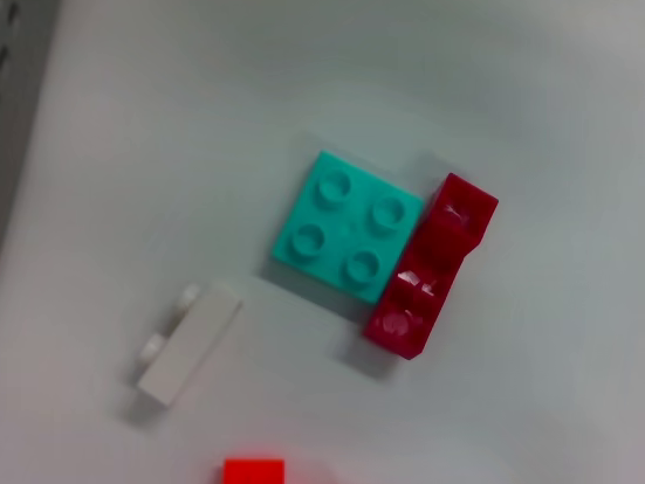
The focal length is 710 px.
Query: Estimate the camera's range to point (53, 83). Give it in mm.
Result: 195mm
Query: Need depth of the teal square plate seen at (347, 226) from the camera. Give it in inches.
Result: 7.4in
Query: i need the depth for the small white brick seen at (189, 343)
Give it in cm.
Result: 17.7cm
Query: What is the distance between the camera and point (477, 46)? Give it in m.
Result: 0.206m
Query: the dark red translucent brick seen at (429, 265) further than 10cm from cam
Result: yes
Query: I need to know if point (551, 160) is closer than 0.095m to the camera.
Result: no
